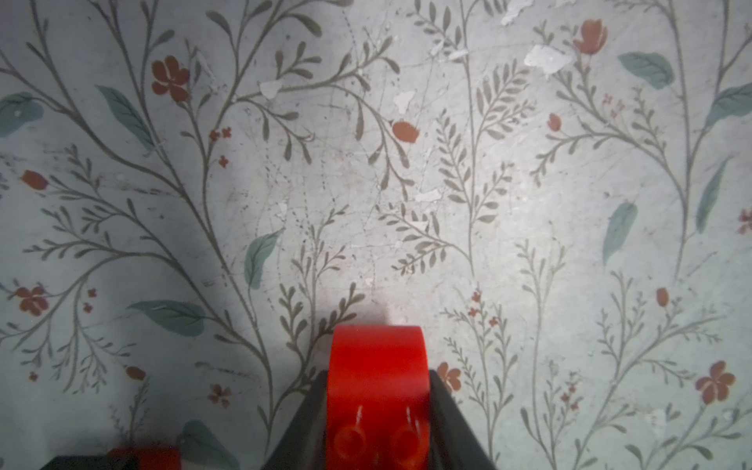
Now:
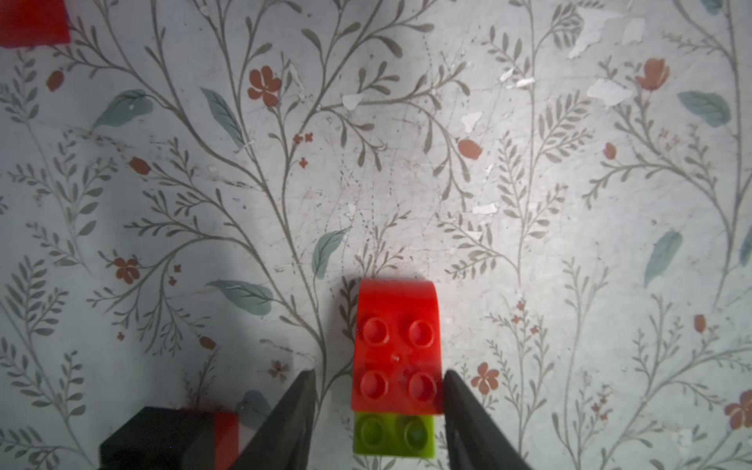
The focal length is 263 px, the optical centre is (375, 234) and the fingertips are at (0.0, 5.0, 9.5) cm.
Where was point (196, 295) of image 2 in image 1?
[116, 321]
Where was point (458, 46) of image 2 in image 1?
[382, 19]
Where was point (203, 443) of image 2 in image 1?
out of view
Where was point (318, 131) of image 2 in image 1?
[236, 125]
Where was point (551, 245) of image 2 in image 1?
[502, 229]
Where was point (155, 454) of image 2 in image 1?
out of view
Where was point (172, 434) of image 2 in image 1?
out of view
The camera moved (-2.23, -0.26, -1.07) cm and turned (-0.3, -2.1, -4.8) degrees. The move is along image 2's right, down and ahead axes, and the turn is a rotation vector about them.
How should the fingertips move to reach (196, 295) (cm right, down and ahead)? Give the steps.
In image 1: (116, 321)
Lens distortion: small
With the camera's turn undone = (116, 321) rotated by (0.3, 2.1, 4.8) degrees = (129, 296)
Disparity in x = 129 - 196 = -67 px
Pixels from centre = 129 - 375 = -246 px
Depth = (focal length × move right - pixels from centre × move ahead) / disparity = (263 × (-2.23) - (-246) × (-1.07)) / (-67) = (-586.49 - 263.22) / (-67) = -849.71 / (-67) = 12.7 cm
Right of the camera ≈ -8.7 cm
Down from the camera ≈ 2.8 cm
From the fingertips = (right, down, depth) - fingertips = (-8.7, 2.8, 12.7) - (0.0, 5.0, 9.5) = (-8.7, -2.2, 3.2) cm
Between the fingers? no
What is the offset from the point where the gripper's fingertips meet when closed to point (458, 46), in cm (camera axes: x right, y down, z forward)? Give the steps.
In image 1: (382, 19)
Lens distortion: small
With the camera's turn undone = (382, 19) rotated by (0.3, 2.1, 4.8) degrees = (410, 18)
Disparity in x = 410 - 458 = -48 px
Pixels from centre = 410 - 375 = 35 px
Depth = (focal length × move right - pixels from centre × move ahead) / disparity = (263 × (-2.23) - 35 × (-1.07)) / (-48) = (-586.49 - (-37.45)) / (-48) = -549.04 / (-48) = 11.4 cm
Right of the camera ≈ 3.6 cm
Down from the camera ≈ -7.7 cm
From the fingertips = (right, down, depth) - fingertips = (3.6, -7.7, 11.4) - (0.0, 5.0, 9.5) = (3.6, -12.7, 1.9) cm
Between the fingers? no
